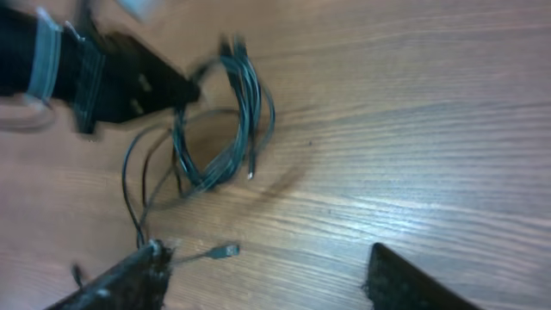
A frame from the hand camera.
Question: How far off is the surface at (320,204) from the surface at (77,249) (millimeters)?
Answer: 413 mm

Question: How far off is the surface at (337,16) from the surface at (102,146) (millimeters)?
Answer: 469 mm

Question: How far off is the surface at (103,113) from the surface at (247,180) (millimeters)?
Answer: 217 mm

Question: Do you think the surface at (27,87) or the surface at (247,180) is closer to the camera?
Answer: the surface at (27,87)

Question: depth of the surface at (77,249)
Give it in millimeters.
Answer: 461 mm

